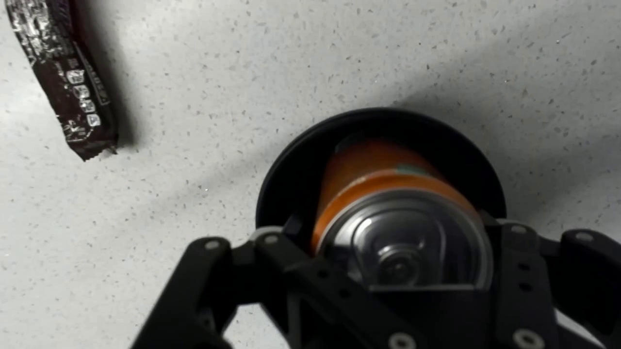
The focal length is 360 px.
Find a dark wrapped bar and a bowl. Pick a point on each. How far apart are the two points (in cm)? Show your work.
Dark wrapped bar: at (68, 87), depth: about 20.2 cm
Bowl: at (286, 180), depth: about 18.7 cm
Difference in the image plane: about 13.5 cm
Depth difference = 20.2 - 18.7 = 1.5 cm
Total distance = sqrt(difference in the image plane^2 + depth difference^2) = sqrt(13.5^2 + 1.5^2) = 13.6 cm
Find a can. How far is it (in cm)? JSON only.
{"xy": [388, 180], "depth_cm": 12.0}
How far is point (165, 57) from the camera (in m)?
0.215
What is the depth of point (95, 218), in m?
0.257
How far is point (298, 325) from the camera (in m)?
0.103
